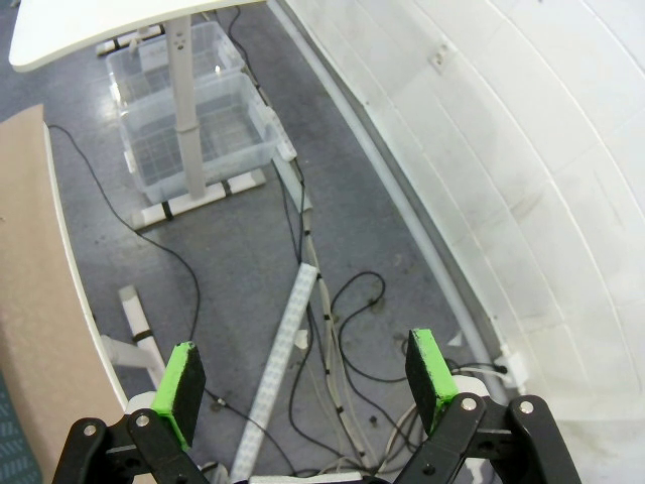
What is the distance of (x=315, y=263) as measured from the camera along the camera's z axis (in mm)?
1285

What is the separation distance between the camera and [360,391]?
117.6cm

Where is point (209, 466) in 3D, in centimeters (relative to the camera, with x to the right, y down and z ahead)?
(-35.9, 67.4, 99.0)

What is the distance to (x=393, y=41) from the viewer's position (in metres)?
1.13

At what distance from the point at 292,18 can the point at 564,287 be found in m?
1.73

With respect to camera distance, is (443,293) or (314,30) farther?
(314,30)

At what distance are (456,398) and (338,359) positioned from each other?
1.15m

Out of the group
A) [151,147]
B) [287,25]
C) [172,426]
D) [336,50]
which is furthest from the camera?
[287,25]

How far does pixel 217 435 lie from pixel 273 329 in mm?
401

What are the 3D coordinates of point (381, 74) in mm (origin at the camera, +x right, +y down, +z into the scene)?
(225, -683, 1275)

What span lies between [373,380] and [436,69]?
41.29 inches

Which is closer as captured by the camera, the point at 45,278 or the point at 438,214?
the point at 45,278

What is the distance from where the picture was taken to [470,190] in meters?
1.13

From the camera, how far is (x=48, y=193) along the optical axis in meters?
0.30

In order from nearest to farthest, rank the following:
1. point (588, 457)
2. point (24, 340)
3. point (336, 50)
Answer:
point (24, 340) < point (588, 457) < point (336, 50)

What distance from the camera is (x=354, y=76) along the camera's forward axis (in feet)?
4.68

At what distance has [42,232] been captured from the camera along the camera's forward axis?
0.29 meters

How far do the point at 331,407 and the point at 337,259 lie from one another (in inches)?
20.28

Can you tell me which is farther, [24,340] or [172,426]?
[24,340]

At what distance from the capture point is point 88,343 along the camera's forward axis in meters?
0.28

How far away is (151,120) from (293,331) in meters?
0.97

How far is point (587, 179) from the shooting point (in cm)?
72.6

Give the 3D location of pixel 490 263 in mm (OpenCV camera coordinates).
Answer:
(572, 35, 1165)
